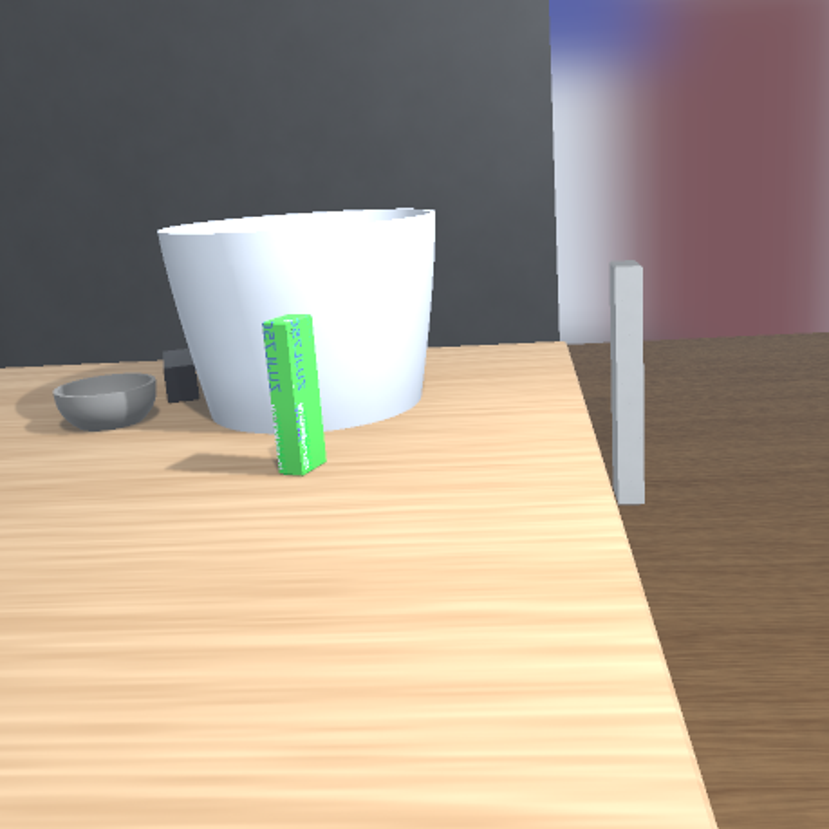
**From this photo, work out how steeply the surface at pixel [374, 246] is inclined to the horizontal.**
85°

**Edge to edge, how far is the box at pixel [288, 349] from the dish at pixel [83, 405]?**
6 in

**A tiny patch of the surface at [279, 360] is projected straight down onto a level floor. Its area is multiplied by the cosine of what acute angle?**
90°

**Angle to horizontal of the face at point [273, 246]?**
86°

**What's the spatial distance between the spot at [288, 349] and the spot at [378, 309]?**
4 in

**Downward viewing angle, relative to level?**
16°

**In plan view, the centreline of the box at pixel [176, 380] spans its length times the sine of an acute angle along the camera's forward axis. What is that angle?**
75°

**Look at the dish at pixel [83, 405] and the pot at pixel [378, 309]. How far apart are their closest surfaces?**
1 in

